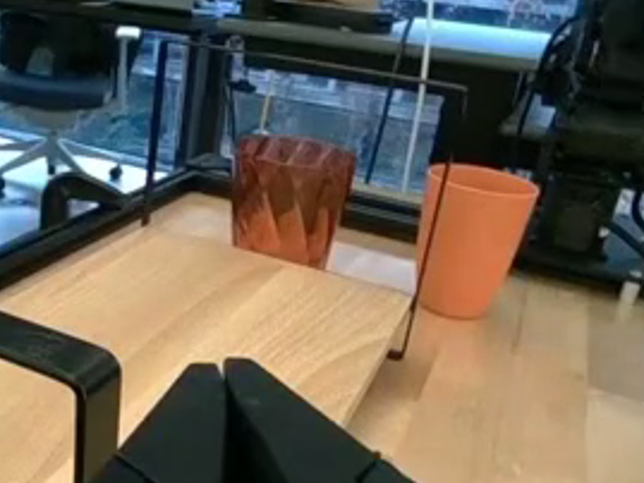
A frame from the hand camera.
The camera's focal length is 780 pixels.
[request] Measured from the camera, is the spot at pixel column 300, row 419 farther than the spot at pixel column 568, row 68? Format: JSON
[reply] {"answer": false}
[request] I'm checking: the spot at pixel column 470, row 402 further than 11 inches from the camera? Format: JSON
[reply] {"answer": true}
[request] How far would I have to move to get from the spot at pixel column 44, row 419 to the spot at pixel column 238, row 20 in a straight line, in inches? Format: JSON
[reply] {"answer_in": 39.2}
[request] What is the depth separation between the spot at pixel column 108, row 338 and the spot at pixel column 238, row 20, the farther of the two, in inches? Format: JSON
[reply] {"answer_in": 32.3}
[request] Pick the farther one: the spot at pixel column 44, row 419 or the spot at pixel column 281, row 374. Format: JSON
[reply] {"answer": "spot at pixel column 281, row 374"}
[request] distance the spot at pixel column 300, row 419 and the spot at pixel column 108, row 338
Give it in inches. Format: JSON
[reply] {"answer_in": 13.2}
